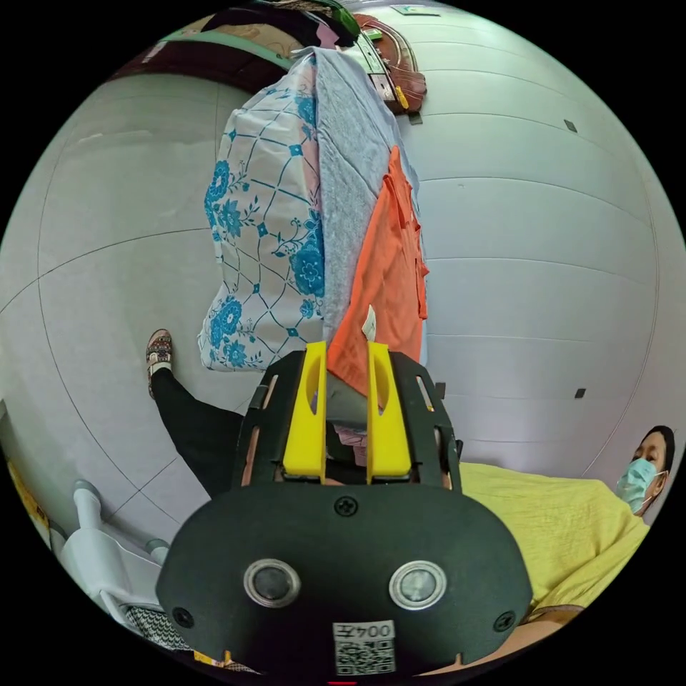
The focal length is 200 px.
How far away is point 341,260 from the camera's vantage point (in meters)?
0.22

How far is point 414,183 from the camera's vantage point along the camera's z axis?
34.45 inches

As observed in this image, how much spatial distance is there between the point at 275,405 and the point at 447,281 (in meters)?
1.57

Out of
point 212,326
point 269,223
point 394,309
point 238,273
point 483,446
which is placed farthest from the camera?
point 483,446

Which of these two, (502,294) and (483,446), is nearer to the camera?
(502,294)

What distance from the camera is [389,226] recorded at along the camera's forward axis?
41.2 cm

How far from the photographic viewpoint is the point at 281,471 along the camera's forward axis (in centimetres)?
6.0

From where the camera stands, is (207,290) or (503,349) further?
(503,349)

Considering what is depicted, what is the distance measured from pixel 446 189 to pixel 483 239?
435 mm

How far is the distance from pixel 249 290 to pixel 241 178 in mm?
165

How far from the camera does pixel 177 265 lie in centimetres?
67.9

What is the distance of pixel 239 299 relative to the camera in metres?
0.30

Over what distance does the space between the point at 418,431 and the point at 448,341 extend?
1.66 metres

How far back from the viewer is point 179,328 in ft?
2.45

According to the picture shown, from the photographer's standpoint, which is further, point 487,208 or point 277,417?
point 487,208

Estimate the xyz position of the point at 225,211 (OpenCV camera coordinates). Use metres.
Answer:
(-0.153, -0.172, 0.193)

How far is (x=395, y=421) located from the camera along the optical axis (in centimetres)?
7.6

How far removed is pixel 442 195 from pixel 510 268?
693 mm

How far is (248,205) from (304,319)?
15.3 centimetres

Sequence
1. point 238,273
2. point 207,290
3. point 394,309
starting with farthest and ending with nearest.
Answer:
1. point 207,290
2. point 394,309
3. point 238,273

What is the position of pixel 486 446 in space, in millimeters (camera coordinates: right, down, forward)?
(1383, 968, 1560)

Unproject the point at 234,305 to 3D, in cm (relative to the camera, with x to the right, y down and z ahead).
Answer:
(-18.8, -7.0, 30.3)

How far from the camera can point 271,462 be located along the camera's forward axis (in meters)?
0.06
